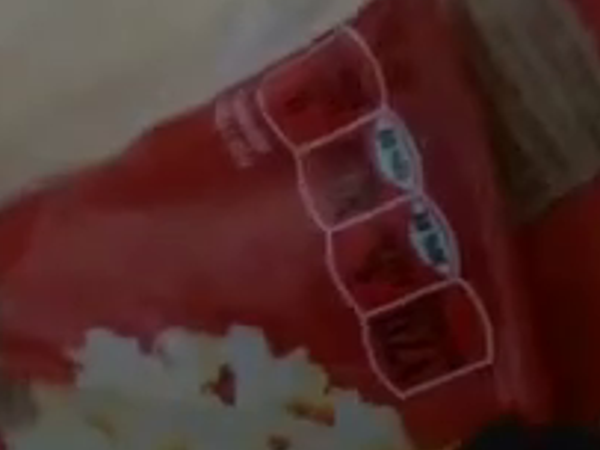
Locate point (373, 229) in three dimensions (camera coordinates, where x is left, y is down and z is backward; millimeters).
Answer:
(-9, 1, -112)

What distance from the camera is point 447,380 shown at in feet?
0.359

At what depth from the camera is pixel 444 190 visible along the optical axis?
109 millimetres

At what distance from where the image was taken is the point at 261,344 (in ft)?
0.386

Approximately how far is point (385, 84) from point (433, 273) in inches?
0.88

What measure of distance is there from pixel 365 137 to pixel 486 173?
0.049 feet

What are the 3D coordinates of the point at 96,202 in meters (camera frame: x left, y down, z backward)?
(0.025, -0.002, -0.125)

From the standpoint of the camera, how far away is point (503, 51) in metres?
0.107

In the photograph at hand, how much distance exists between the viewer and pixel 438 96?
10.8 cm

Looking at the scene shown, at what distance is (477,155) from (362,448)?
37 millimetres

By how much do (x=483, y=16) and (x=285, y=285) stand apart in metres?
0.039

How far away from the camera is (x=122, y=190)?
0.406 feet

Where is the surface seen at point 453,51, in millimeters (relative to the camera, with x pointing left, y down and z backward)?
(-18, -19, -108)

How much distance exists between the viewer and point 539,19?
105mm

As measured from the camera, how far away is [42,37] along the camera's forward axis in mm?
137

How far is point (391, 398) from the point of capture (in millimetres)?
112
